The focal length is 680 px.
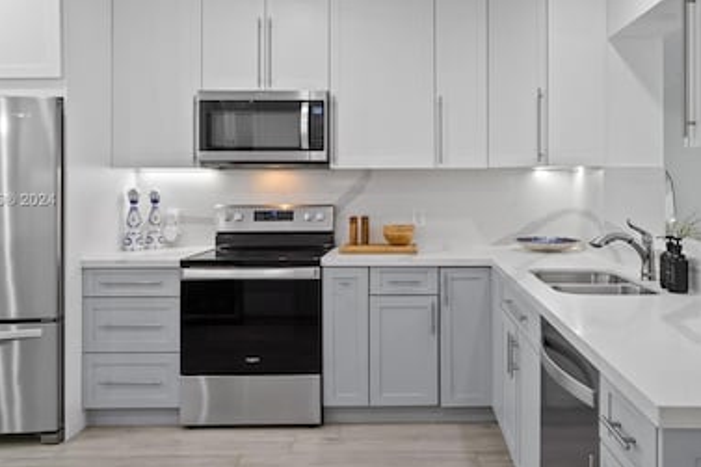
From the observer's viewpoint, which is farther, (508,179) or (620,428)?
(508,179)

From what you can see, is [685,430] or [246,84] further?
[246,84]

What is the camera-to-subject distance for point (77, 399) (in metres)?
3.70

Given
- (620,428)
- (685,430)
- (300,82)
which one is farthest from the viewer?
(300,82)

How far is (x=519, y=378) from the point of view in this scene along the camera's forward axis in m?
2.64

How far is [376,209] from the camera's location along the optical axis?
4.18 m

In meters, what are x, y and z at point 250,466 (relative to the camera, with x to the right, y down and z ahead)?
(-0.45, 1.06, 3.20)

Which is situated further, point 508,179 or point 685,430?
point 508,179

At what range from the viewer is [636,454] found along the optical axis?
4.17ft

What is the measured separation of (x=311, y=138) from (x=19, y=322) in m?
1.73

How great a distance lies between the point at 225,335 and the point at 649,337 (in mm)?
2485

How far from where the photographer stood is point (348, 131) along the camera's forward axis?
3888 mm

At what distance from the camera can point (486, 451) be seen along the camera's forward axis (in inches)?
128

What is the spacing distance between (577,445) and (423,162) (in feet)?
7.76

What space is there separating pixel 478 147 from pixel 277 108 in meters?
1.16

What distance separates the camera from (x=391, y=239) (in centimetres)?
396

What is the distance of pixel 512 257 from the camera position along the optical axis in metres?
3.54

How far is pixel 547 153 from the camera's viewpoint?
3.58m

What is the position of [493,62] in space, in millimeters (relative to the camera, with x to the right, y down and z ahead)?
(822, -982, 3771)

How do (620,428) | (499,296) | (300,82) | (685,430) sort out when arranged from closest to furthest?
(685,430) → (620,428) → (499,296) → (300,82)

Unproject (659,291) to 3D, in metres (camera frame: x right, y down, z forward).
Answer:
(1.12, 0.21, 2.38)

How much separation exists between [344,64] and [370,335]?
1543 mm

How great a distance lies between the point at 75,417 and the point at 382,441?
5.23 feet
